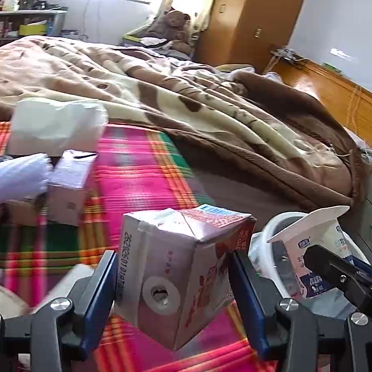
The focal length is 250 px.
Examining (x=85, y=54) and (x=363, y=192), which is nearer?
(x=363, y=192)

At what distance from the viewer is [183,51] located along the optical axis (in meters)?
2.289

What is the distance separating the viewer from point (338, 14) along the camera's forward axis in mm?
1359

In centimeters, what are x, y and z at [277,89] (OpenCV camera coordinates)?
(45.7, -47.8, 113.2)

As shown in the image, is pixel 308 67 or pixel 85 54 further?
pixel 308 67

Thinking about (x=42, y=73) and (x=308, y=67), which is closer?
(x=42, y=73)

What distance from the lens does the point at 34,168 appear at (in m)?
0.203

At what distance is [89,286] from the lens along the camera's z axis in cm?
8.3

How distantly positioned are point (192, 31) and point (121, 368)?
9.042 ft

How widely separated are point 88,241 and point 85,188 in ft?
0.177

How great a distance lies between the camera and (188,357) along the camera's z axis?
0.175 m

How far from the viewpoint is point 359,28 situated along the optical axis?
4.002 feet

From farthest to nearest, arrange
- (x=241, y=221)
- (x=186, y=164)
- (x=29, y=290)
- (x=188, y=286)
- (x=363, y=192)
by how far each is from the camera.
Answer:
(x=363, y=192)
(x=186, y=164)
(x=29, y=290)
(x=241, y=221)
(x=188, y=286)

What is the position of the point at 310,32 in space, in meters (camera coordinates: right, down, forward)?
(1.062, -1.291, 1.653)

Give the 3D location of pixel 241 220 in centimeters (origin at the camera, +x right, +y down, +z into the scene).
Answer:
(2.7, 1.6, 11.8)

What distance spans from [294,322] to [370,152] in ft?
4.048

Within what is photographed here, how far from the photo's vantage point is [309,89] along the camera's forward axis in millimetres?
1592

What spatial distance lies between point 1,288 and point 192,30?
2727mm

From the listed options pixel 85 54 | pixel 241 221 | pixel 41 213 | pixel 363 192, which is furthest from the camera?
pixel 85 54

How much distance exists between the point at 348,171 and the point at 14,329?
106.3 cm

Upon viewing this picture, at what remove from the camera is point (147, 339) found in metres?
0.180

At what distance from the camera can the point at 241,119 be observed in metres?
0.811

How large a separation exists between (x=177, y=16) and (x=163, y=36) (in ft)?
0.856
